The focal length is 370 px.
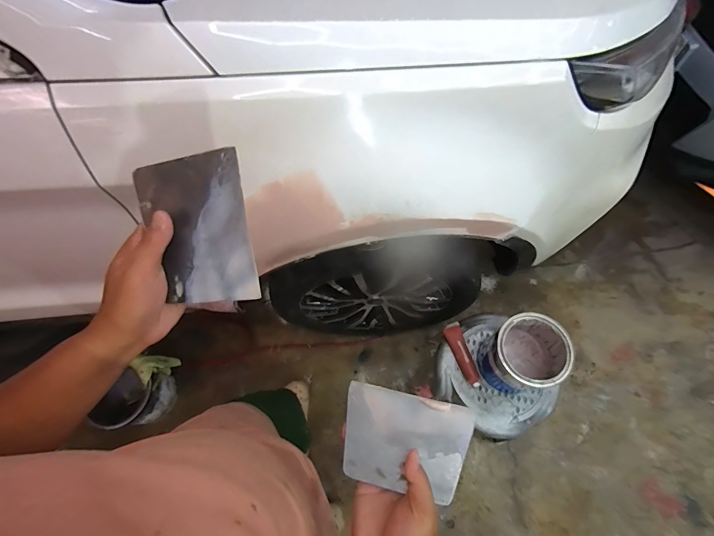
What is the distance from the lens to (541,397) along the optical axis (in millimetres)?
969

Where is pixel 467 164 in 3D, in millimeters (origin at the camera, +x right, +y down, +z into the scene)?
(228, -213, 757)

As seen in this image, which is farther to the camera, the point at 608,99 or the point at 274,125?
the point at 608,99

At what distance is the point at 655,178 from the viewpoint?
159.9cm

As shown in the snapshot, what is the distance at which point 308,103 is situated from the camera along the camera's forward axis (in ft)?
1.990

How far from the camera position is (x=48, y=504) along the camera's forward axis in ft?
0.795

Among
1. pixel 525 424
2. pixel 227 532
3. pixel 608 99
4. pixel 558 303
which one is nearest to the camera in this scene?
pixel 227 532

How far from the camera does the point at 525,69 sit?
0.648 m

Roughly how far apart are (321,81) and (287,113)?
74 mm

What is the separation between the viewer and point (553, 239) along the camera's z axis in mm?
981

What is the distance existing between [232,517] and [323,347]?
3.906 feet

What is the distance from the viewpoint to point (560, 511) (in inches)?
46.79

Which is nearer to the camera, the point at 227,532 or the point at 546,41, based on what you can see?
the point at 227,532

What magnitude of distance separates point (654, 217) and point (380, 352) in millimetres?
1398

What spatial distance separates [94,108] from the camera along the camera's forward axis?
0.562m

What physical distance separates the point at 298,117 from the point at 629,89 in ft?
2.281

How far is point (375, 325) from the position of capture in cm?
139.3

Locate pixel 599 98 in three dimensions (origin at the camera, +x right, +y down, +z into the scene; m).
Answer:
(0.484, -0.338, 0.735)

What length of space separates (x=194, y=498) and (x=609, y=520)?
4.770ft

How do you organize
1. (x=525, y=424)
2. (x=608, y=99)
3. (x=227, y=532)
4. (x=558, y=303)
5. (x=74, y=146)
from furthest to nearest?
(x=558, y=303)
(x=525, y=424)
(x=608, y=99)
(x=74, y=146)
(x=227, y=532)

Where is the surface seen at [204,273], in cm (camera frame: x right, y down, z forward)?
(-14.9, 0.5, 35.8)

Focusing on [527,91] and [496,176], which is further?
[496,176]

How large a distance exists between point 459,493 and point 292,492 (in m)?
1.052
